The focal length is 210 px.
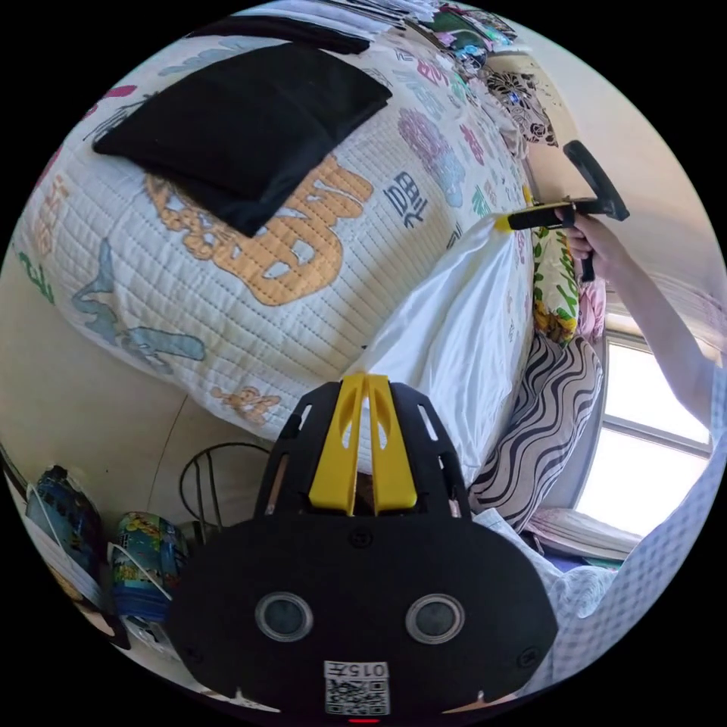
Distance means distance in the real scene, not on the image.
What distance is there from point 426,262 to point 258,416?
0.319m

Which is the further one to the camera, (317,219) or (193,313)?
(317,219)

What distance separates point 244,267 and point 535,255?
171.5cm

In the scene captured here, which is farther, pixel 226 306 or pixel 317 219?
pixel 317 219

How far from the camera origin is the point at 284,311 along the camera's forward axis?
0.595 feet

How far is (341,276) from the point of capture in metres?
0.215

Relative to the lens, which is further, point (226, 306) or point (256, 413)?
point (256, 413)

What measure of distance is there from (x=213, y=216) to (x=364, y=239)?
16.3 centimetres

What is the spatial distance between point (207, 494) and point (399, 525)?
88.7 cm

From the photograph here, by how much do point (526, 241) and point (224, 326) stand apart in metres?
1.395

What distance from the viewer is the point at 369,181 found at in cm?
20.6

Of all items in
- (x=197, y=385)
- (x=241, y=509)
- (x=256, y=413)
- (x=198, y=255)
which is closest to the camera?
(x=198, y=255)

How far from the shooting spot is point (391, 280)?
0.262 metres

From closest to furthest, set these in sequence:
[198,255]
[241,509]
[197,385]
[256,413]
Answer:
[198,255] < [197,385] < [256,413] < [241,509]

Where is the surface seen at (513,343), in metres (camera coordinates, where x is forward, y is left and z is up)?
(0.723, -0.585, 0.109)

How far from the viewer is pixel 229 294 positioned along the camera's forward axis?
147 mm

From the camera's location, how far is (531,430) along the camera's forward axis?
2.655 ft

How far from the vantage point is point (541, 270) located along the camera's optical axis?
3.375 ft

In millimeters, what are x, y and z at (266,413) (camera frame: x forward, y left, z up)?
(215, 110, -46)

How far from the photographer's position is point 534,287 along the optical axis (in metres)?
1.058

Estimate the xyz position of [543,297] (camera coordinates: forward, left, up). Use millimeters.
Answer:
(1010, -1116, 463)

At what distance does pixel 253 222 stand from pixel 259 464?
0.846m

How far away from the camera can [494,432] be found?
31.48 inches
